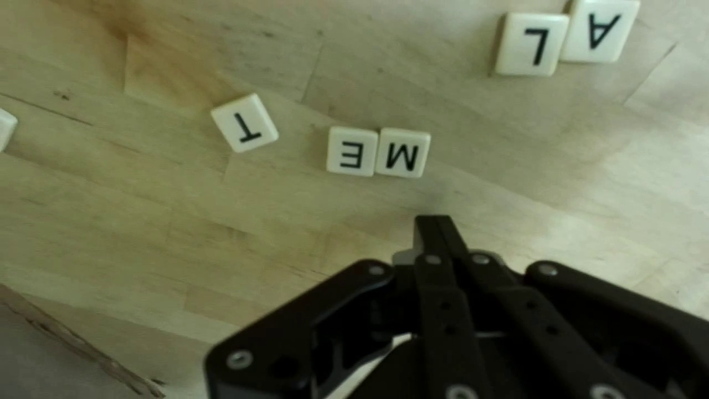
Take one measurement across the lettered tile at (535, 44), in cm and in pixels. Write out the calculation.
Physical span ~ 1.9 cm
Endpoints: (500, 43), (562, 45)
Span in the image = sqrt((562 - 500)**2 + (45 - 43)**2) = 62 px
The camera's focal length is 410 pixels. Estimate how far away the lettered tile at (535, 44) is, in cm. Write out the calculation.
Distance = focal length * physical span / span in the image = 410 * 1.9 / 62 = 12.6 cm
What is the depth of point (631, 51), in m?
0.133
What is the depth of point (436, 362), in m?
0.076
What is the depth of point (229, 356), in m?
0.086
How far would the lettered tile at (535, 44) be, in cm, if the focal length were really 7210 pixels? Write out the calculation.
Distance = focal length * physical span / span in the image = 7210 * 1.9 / 62 = 221.0 cm
